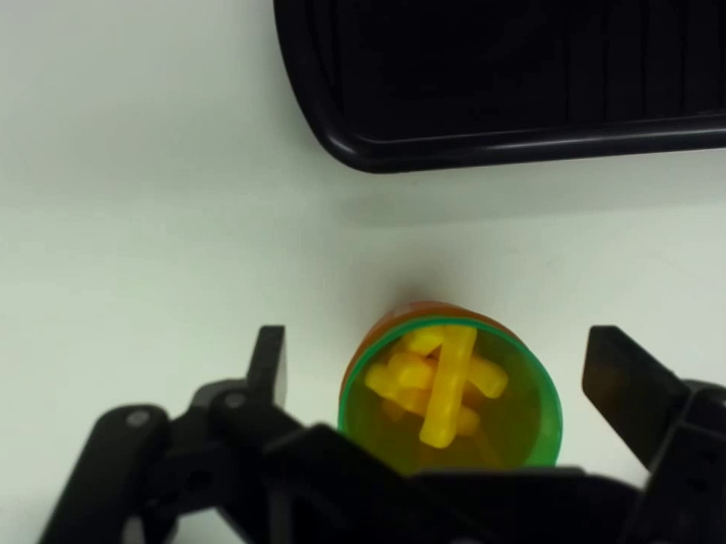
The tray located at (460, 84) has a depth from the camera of 26.6 cm.
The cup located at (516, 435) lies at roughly 21.5 cm from the camera.
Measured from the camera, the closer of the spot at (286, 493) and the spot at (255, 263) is the spot at (286, 493).
